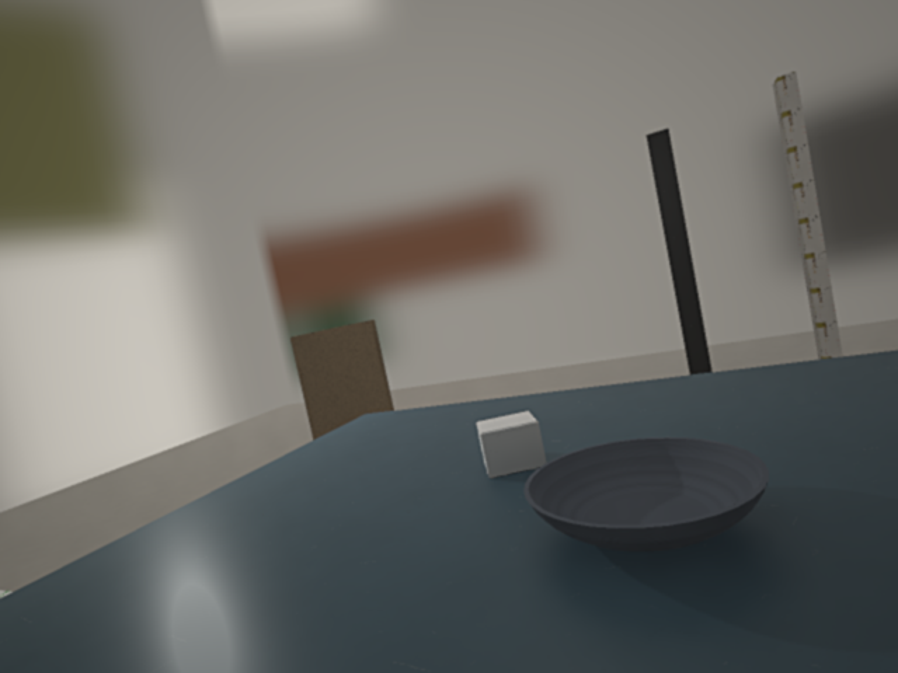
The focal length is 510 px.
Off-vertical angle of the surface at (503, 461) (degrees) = 0
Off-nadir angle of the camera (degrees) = 87
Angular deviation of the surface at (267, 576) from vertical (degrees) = 90
